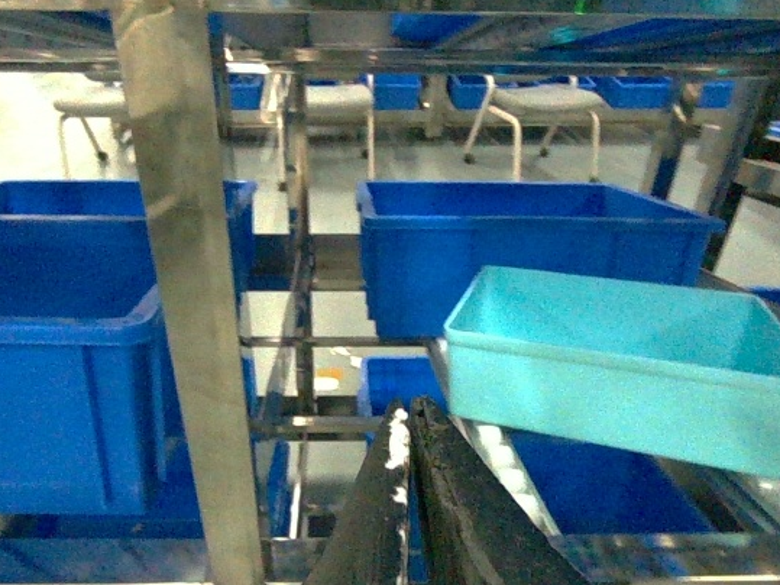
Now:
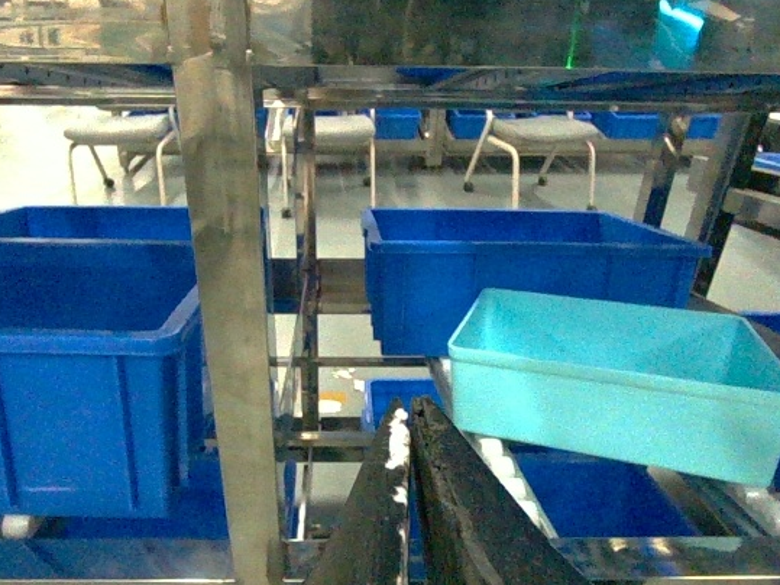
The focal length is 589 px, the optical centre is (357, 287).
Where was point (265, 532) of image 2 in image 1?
[244, 533]
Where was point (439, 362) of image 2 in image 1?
[436, 343]
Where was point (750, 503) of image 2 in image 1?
[764, 495]
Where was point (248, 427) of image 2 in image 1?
[221, 426]
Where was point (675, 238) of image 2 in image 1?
[683, 211]
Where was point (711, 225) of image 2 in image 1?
[721, 198]
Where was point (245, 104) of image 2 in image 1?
[201, 61]
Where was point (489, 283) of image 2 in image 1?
[489, 260]
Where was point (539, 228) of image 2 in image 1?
[541, 201]
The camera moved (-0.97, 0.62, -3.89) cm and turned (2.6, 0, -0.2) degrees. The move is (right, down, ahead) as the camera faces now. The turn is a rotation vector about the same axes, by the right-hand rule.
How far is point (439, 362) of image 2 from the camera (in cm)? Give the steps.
Same point in image 1: (436, 343)
Lens distortion: small
With the camera's turn undone = (436, 343) rotated by (-2.6, 0, 0.2) degrees = (436, 370)
Disparity in y = 370 - 362 = 8 px, too small to triangulate
Depth by eye ≈ 86.3 cm
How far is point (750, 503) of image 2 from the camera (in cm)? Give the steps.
Same point in image 1: (764, 495)
Lens distortion: small
With the camera's turn undone = (764, 495) rotated by (-2.6, 0, 0.2) degrees = (770, 527)
Disparity in y = 527 - 503 = 24 px
Pixels from centre = 527 - 287 = 240 px
Depth = (focal length * move down - pixels from centre * move ahead) / disparity = (589 * 0.62 - 240 * (-3.89)) / 24 = (365.18 - (-933.6)) / 24 = 1298.78 / 24 = 54.1 cm
